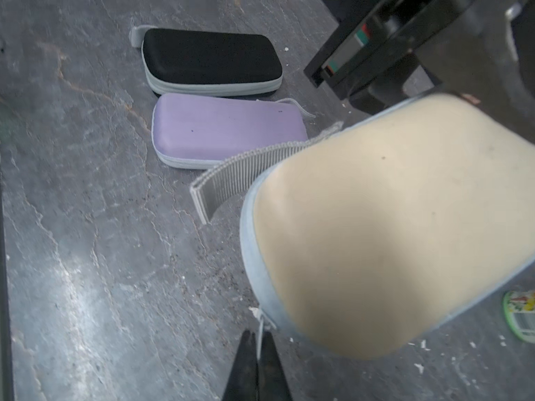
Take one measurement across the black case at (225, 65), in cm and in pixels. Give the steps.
True size ≈ 17.0 cm
Opposite edges: (142, 60), (282, 69)
Size in pixels = √((282 - 142)² + (69 - 60)²) = 140 px
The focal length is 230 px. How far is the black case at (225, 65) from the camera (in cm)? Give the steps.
Depth = focal length · true size / size in pixels = 230 · 17.0 / 140 = 27.9 cm
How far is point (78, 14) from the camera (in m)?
0.29
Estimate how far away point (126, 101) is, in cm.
27.3
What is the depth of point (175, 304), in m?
0.22
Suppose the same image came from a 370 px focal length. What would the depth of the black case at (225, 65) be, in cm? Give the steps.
Depth = focal length · true size / size in pixels = 370 · 17.0 / 140 = 44.9 cm
